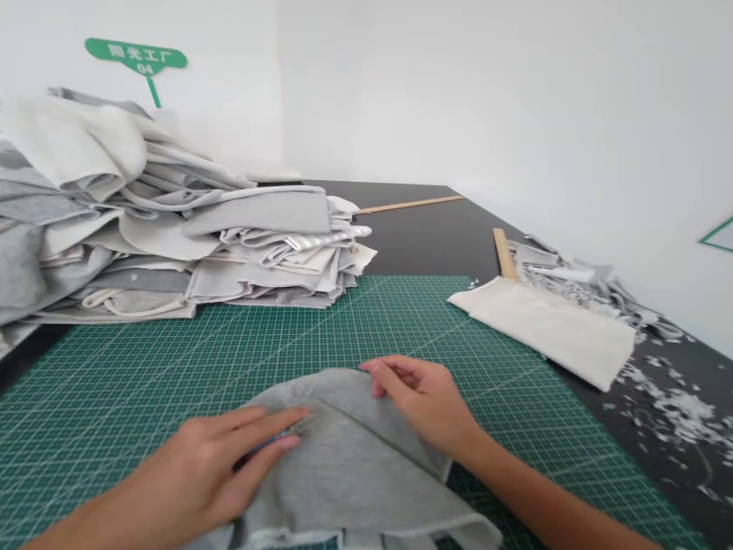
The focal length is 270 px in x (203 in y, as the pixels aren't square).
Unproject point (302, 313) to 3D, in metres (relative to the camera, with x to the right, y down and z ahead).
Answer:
(-0.097, 0.076, 0.406)

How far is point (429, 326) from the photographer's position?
41.7cm

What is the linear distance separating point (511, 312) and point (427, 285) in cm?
13.7

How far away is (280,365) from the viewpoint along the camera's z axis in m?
0.327

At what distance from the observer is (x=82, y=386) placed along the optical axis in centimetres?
27.6

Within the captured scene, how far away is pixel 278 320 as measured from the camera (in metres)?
0.388

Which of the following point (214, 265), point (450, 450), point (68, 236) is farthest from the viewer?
point (214, 265)

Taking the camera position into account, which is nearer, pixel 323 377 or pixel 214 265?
pixel 323 377

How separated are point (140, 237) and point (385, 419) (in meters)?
0.396

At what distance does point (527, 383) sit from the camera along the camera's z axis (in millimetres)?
359

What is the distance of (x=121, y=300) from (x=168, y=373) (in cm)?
15.0

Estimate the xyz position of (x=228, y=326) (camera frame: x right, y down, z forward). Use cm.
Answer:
(-19.1, 9.3, 36.7)

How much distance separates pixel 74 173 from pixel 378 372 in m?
0.412

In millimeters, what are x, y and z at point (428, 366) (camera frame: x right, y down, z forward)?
(58, 116, 274)

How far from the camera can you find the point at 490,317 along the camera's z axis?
16.99 inches

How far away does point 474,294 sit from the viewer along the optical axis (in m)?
0.475

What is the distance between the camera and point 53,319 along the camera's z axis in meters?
0.328

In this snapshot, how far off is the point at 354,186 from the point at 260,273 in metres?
0.831

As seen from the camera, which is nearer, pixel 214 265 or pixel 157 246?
pixel 157 246

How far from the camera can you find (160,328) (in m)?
0.348

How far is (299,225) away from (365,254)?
6.16 inches

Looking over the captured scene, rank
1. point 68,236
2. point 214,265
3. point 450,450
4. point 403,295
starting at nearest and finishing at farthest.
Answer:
point 450,450 → point 68,236 → point 214,265 → point 403,295
